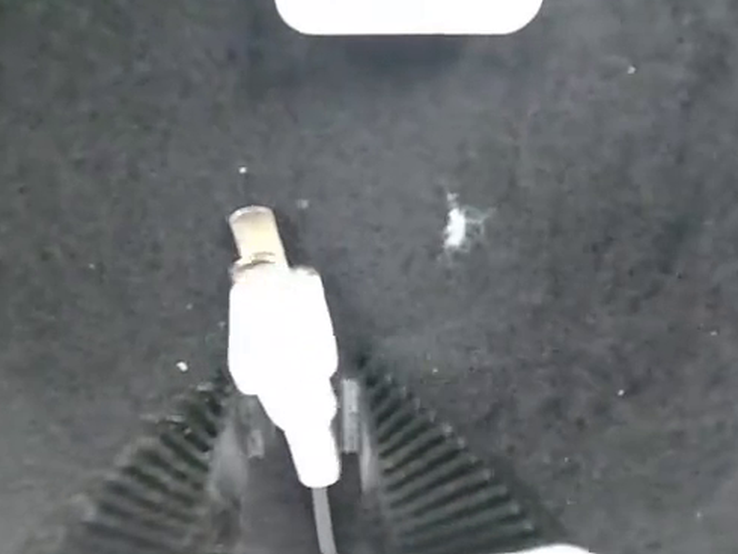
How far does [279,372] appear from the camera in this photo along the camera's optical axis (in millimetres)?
91

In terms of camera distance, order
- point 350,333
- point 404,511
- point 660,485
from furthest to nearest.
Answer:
point 660,485, point 350,333, point 404,511

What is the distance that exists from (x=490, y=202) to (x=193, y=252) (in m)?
0.047

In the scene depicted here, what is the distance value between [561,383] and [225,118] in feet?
0.239

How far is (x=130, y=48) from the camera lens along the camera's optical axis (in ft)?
0.302

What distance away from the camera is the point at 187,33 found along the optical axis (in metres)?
0.092

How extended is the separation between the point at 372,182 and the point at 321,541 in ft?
0.237

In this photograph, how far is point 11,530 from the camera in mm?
128

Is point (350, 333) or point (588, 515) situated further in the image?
point (588, 515)

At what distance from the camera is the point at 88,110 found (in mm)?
95

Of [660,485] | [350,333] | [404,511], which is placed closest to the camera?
[404,511]

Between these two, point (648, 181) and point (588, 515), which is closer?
point (648, 181)

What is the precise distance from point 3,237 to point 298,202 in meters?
0.045

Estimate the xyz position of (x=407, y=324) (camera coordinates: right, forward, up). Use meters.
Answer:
(0.006, 0.115, -0.008)

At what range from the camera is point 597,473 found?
5.22 inches

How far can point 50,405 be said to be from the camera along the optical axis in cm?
11.7

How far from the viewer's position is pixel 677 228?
11.1 centimetres

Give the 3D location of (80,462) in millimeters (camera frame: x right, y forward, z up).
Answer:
(-52, 122, -34)

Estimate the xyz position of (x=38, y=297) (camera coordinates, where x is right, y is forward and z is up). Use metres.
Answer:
(-0.053, 0.108, -0.003)

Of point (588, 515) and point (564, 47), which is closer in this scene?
point (564, 47)

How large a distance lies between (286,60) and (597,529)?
0.355ft

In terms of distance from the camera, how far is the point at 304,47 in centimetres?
9.4

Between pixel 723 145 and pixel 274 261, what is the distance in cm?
6.9
